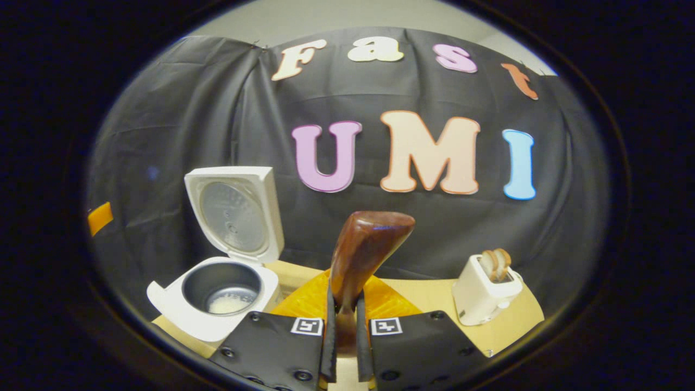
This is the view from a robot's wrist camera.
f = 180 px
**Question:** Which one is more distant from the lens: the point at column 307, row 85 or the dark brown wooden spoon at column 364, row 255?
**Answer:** The point at column 307, row 85 is the more distant one.

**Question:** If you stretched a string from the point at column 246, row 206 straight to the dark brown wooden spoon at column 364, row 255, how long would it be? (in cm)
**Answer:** Somewhere around 26 centimetres.

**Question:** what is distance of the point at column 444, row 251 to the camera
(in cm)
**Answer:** Depth: 58 centimetres.

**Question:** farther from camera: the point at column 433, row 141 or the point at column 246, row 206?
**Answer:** I'd go with the point at column 433, row 141.

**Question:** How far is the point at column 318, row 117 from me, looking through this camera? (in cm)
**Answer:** 58 centimetres, roughly.

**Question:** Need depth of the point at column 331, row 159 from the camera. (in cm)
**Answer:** I'd estimate 61 centimetres.

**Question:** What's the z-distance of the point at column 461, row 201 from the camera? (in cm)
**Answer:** About 53 centimetres.

